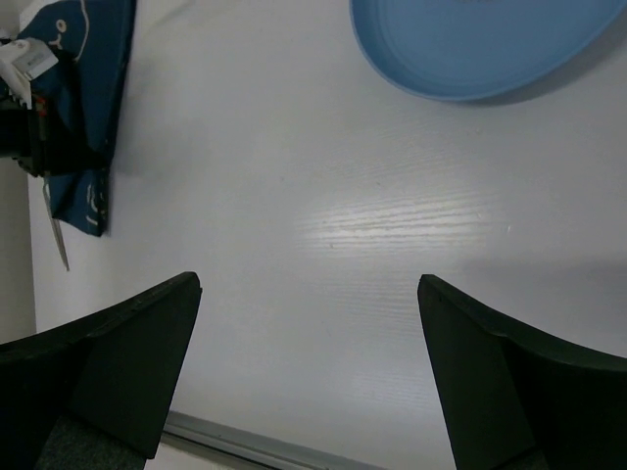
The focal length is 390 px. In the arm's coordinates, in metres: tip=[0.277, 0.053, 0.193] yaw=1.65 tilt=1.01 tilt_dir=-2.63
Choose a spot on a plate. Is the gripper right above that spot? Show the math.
Plate: pixel (480, 39)
Going straight down, the gripper lands at: (445, 259)
Offset right in the picture ≈ 0.028 m
Offset up in the picture ≈ 0.160 m
Picture right, in the arm's axes = (cos(yaw), sin(yaw)) = (cos(1.65), sin(1.65)) = (-0.079, 0.997)
Picture up, in the arm's axes = (-sin(yaw), cos(yaw)) = (-0.997, -0.079)
Move = offset right · picture right + offset up · picture up = 0.028 · (-0.079, 0.997) + 0.160 · (-0.997, -0.079) = (-0.162, 0.015) m
Goal = tip + move = (0.277, 0.053) + (-0.162, 0.015) = (0.115, 0.068) m
Distance to move = √((-0.162)² + 0.015²) = 0.163 m
Lined up (within 0.02 m)? 0.163 ≥ 0.02, so no
